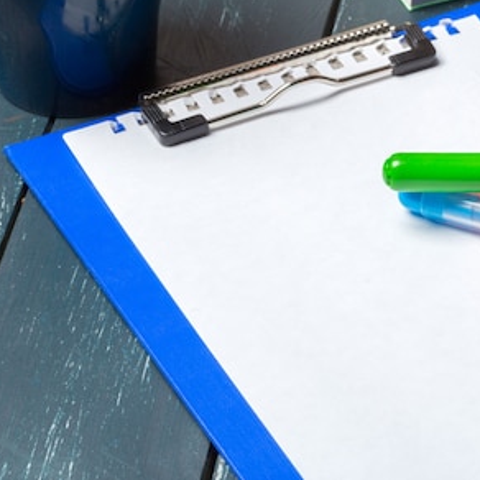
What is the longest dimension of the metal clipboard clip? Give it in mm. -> 96 millimeters.
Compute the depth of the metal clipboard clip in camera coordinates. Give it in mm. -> 815 millimeters.
